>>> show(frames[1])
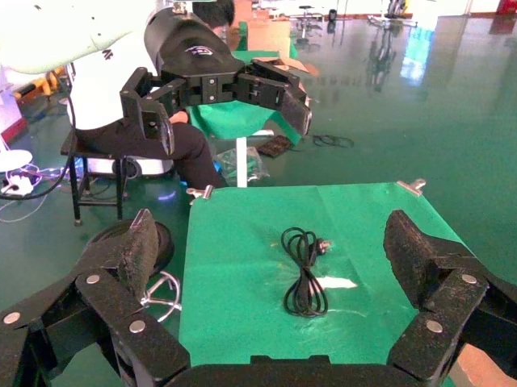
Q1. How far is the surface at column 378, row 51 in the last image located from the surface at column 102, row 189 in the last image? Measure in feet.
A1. 14.2ft

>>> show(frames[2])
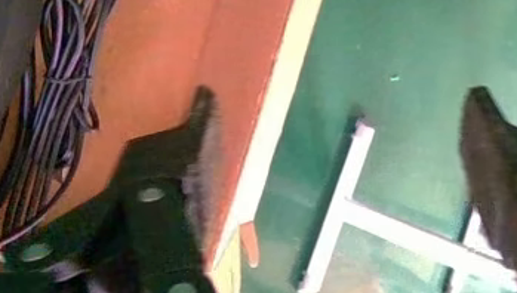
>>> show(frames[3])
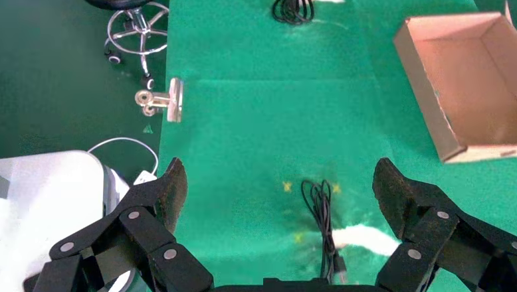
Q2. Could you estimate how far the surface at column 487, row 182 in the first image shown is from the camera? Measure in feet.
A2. 7.7ft

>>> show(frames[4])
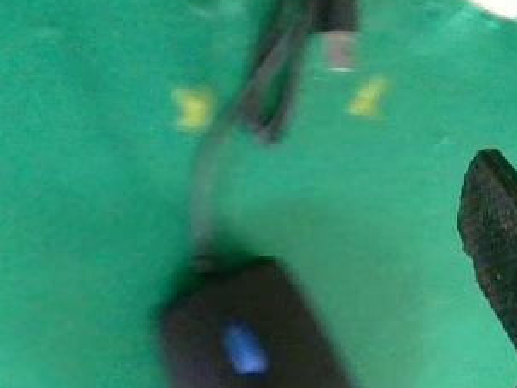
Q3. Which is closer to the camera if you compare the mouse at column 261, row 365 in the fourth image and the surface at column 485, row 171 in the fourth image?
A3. the surface at column 485, row 171 in the fourth image

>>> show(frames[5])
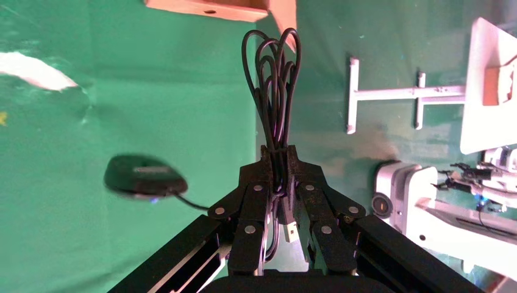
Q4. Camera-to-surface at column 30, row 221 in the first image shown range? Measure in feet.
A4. 6.4ft

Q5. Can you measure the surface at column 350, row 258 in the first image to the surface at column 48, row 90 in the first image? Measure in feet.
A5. 12.8ft

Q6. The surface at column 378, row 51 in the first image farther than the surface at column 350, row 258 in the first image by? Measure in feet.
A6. 14.0ft

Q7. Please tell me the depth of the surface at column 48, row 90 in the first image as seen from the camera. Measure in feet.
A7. 11.7ft

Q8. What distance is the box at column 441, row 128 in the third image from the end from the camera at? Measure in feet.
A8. 1.3ft

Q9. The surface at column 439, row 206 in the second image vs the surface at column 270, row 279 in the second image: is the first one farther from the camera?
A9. yes

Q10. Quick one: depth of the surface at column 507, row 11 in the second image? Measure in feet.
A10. 6.9ft

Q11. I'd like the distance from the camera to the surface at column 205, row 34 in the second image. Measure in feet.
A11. 1.2ft

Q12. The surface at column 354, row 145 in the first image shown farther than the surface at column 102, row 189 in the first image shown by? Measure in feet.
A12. 1.9ft

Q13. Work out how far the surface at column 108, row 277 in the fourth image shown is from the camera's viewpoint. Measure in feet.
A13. 0.8ft

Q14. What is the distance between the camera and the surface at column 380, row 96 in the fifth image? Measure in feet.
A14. 5.0ft

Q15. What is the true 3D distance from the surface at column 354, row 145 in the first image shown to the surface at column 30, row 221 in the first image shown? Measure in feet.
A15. 7.4ft

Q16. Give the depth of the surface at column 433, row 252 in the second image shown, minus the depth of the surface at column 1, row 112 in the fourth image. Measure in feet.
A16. 4.2ft

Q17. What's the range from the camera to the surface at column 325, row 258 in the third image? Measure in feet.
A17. 1.2ft

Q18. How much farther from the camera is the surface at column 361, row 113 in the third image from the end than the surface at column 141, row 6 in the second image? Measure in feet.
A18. 0.4ft

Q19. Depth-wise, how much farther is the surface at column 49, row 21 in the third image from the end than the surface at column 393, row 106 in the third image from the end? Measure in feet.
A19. 2.9ft

